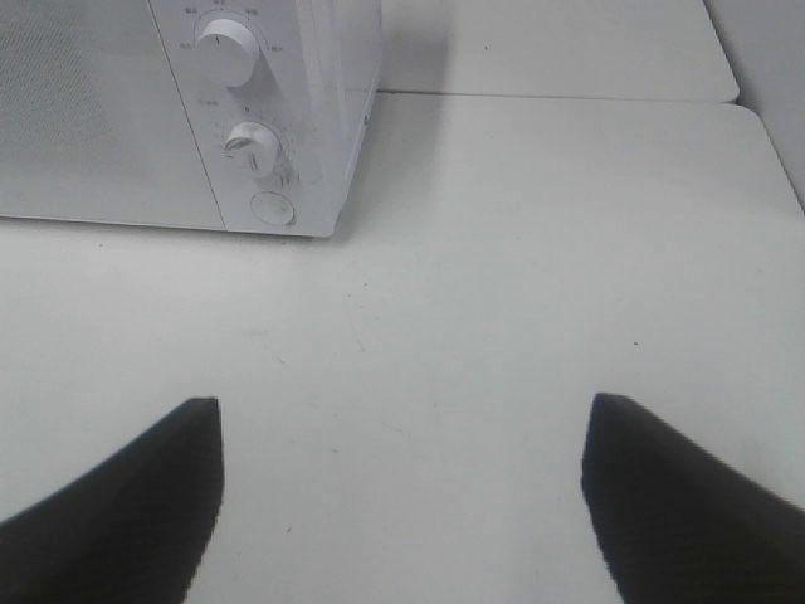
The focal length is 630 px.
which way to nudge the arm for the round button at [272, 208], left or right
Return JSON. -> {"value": "left"}
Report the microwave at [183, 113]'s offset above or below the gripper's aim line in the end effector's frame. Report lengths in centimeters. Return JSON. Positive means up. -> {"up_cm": 2}
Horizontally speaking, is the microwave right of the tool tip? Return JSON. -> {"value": false}
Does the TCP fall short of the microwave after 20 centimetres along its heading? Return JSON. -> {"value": true}
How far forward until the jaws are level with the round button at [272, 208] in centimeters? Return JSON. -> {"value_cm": 39}
